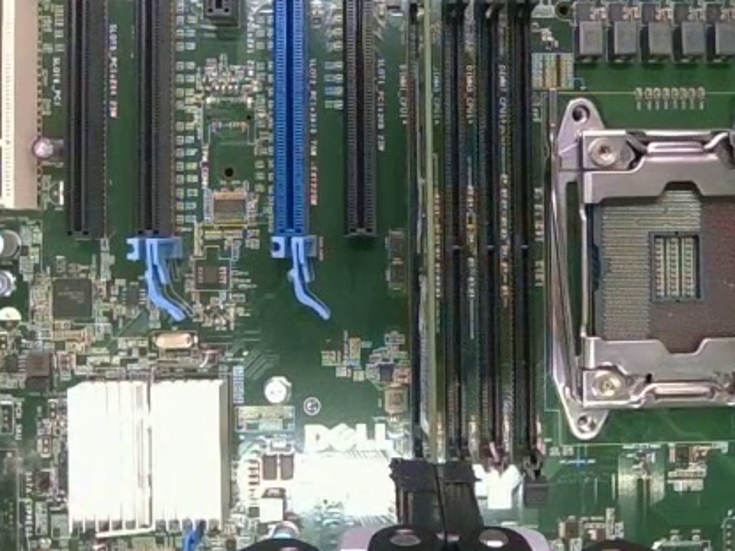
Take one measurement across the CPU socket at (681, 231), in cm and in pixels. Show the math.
Real span: about 8.3 cm
Edge pixels: (679, 131), (687, 405)
Span in the image = sqrt((687 - 679)^2 + (405 - 131)^2) = 274 px
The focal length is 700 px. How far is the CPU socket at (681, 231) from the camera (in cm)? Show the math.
Distance from the camera = focal length * real span / span in the image = 700 * 8.3 / 274 = 21.2 cm
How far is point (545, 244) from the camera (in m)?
0.21
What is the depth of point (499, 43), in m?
0.21
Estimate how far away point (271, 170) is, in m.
0.21
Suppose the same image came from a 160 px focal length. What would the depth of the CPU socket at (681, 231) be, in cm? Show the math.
Distance from the camera = focal length * real span / span in the image = 160 * 8.3 / 274 = 4.8 cm
